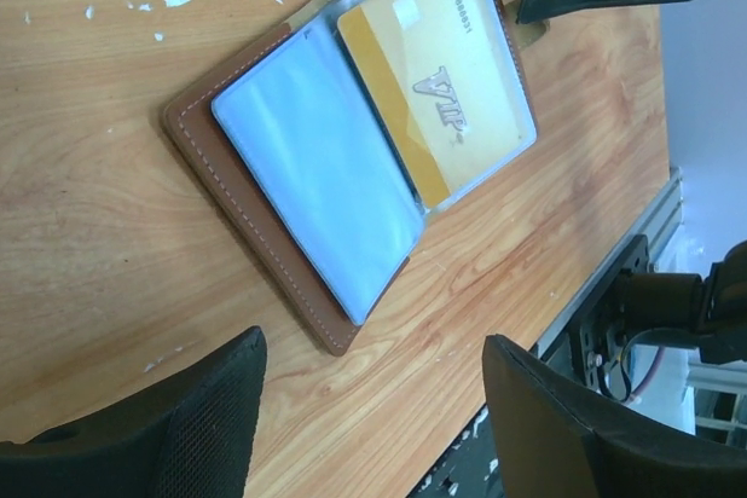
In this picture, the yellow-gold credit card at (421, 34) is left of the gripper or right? Right
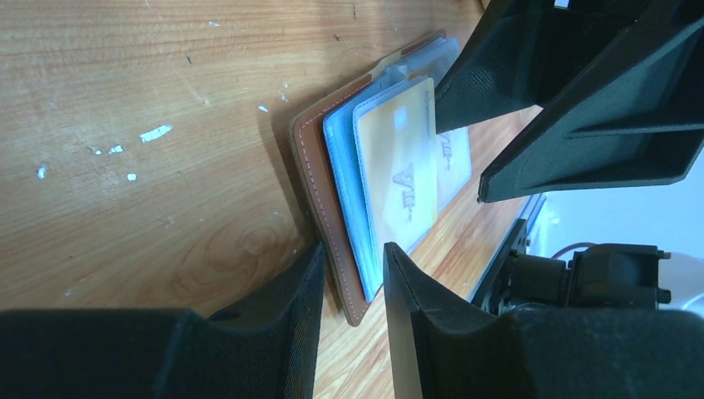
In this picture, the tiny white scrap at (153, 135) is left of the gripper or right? Left
